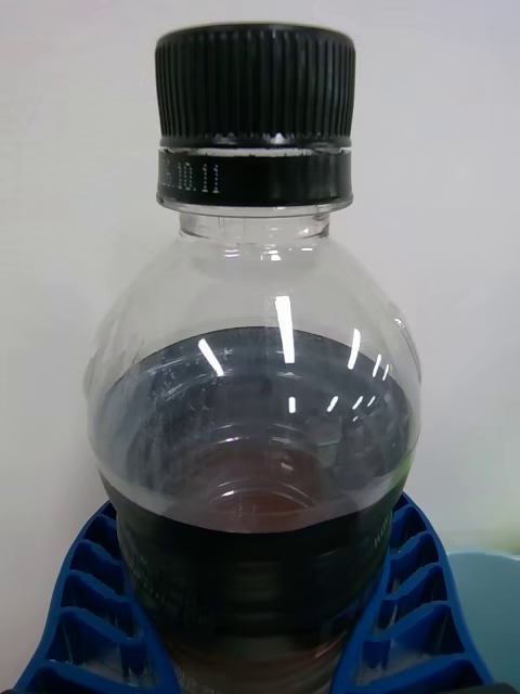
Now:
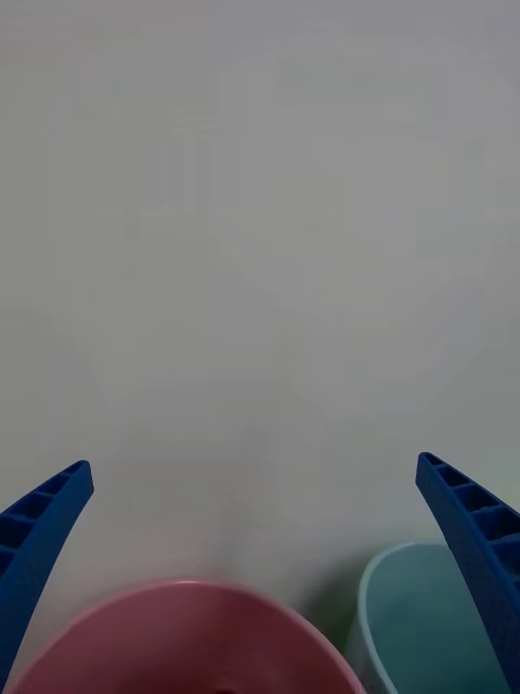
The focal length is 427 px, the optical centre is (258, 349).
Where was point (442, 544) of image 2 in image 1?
[484, 555]
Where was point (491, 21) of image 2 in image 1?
out of view
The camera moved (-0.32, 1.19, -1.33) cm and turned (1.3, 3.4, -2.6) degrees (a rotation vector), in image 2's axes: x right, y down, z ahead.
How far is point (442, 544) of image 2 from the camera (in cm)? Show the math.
Same point in image 1: (484, 555)
Lens distortion: small
Corrected for the turn = (484, 555) rotated by (-1.3, -3.4, 2.6) degrees = (445, 570)
Parallax in y = 570 - 544 = 26 px
Pixels from centre = 570 - 349 = 221 px
Depth = (focal length * move down - pixels from centre * move ahead) / parallax = (427 * 1.19 - 221 * (-1.33)) / 26 = (508.13 - (-293.93)) / 26 = 802.06 / 26 = 30.8 cm
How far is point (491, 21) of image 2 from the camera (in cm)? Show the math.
Same point in image 1: out of view, so can't triangulate
Estimated depth ~ 23.3 cm
